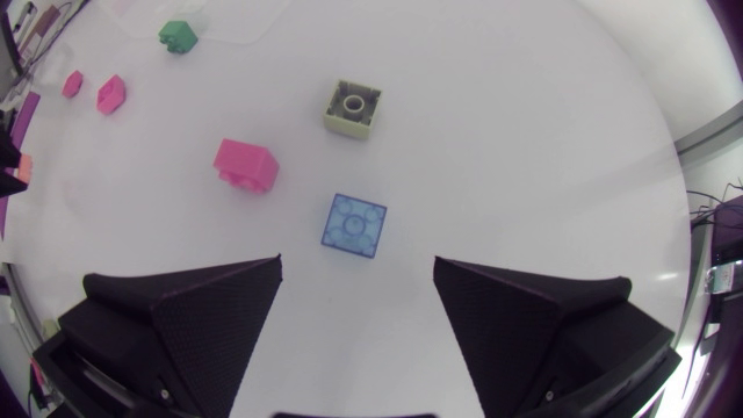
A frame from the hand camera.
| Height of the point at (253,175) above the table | 3.0 centimetres. |
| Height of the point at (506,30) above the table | 0.0 centimetres. |
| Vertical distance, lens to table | 16.7 centimetres. |
